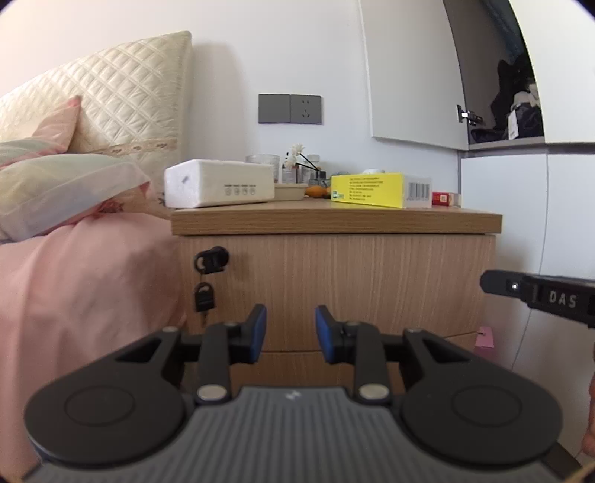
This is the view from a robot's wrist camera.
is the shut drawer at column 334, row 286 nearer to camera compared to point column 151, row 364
no
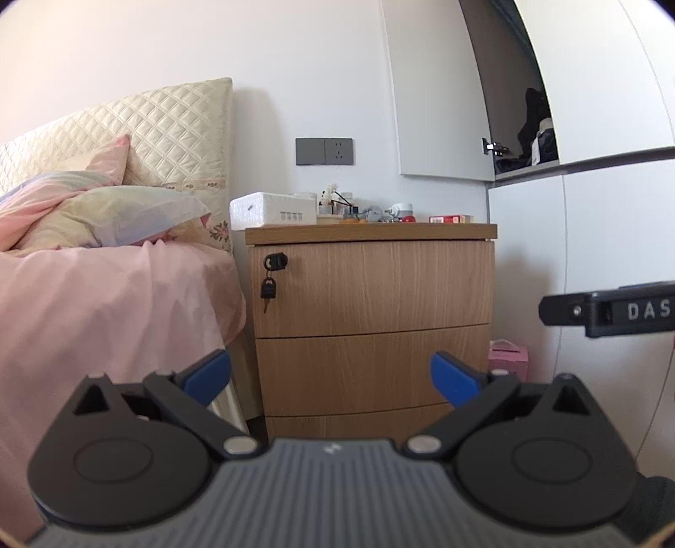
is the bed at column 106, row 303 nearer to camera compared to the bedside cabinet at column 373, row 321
yes
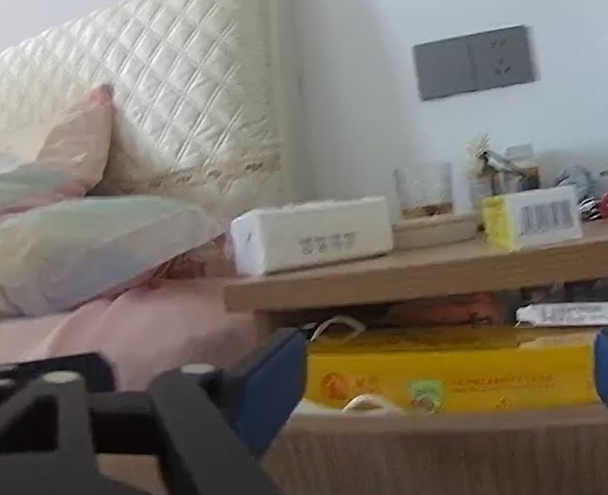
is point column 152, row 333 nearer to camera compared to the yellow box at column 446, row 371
no
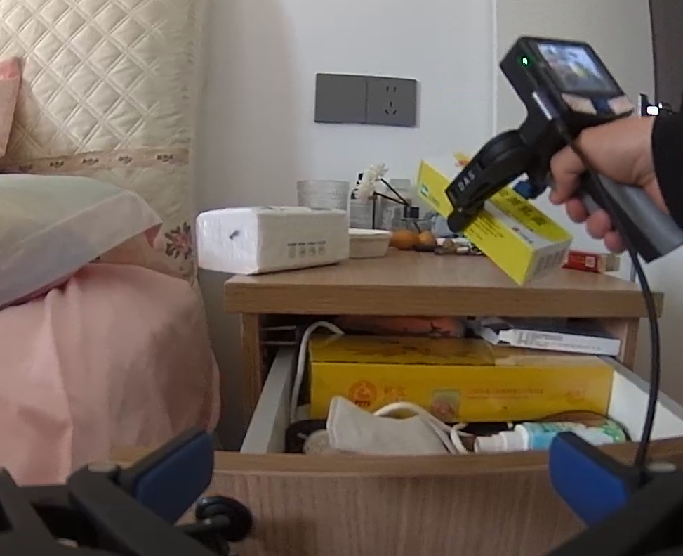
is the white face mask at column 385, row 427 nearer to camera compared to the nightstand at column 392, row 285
yes
